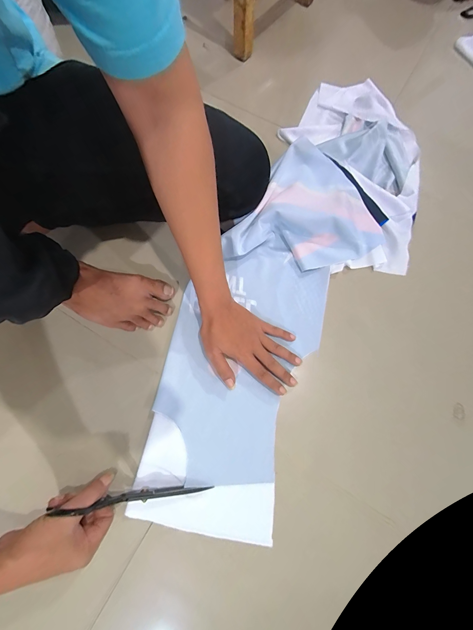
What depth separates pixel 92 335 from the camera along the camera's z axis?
47.3cm

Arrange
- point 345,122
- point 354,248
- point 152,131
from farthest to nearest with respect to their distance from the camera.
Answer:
point 345,122 > point 354,248 > point 152,131

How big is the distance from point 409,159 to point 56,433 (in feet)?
2.851

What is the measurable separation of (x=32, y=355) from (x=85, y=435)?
6.70 inches

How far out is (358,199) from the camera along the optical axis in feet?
1.688

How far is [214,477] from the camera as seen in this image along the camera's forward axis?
0.407m

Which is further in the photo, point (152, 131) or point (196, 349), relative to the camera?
point (196, 349)

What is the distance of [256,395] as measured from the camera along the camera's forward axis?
443mm

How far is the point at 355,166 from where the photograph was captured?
0.538 meters

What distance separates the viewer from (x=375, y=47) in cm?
71.3

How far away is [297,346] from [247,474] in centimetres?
22.4

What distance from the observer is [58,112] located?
1.427 ft

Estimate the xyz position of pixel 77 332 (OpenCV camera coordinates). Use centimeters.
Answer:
(-28.8, 3.2, 47.1)

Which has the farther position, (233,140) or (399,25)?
(399,25)

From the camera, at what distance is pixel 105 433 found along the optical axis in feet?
1.403

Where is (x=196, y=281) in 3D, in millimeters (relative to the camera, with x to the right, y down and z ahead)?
(-61, -52, 400)

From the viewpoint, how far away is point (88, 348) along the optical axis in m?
0.468

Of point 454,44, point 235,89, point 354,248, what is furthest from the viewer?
point 235,89

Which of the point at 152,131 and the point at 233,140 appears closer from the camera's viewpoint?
the point at 152,131

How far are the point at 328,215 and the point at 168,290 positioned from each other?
32.3 centimetres

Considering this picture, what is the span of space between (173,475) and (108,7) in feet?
1.730

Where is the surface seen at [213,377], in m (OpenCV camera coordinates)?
(-0.040, 0.108, 0.451)
